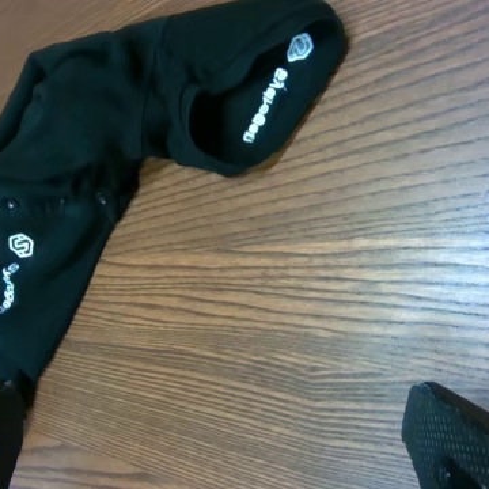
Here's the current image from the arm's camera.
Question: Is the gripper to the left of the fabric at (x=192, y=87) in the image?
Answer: No

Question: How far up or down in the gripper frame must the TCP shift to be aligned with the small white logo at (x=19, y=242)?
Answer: Down 8.7 cm

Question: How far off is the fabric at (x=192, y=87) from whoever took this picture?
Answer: 29.5 cm

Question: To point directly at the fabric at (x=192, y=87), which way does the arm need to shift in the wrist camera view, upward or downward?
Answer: Up

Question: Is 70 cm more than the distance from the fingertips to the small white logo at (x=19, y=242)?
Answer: Yes

